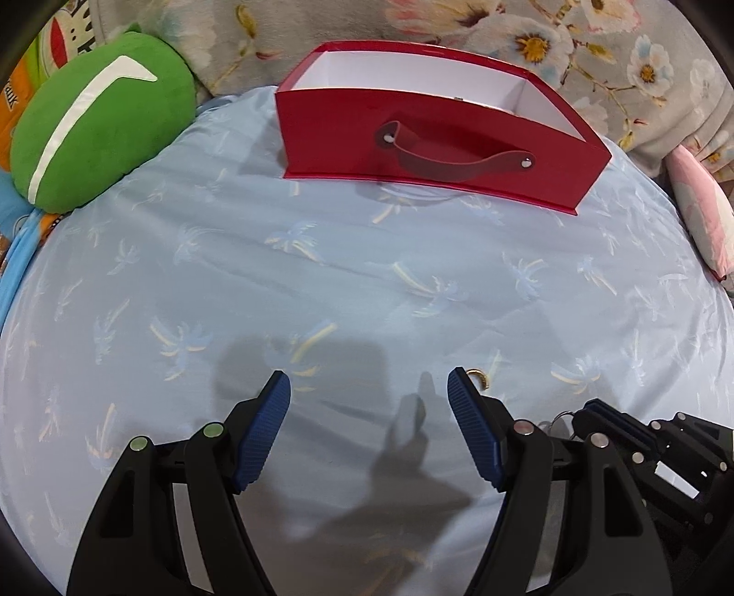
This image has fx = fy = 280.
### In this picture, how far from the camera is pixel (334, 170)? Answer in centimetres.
24.7

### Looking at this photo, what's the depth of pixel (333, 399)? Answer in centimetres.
13.7

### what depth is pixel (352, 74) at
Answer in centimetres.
33.6

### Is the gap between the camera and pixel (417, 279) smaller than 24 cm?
Yep

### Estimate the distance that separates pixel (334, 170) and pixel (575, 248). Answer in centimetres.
24.8

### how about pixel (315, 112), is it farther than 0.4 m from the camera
Nope

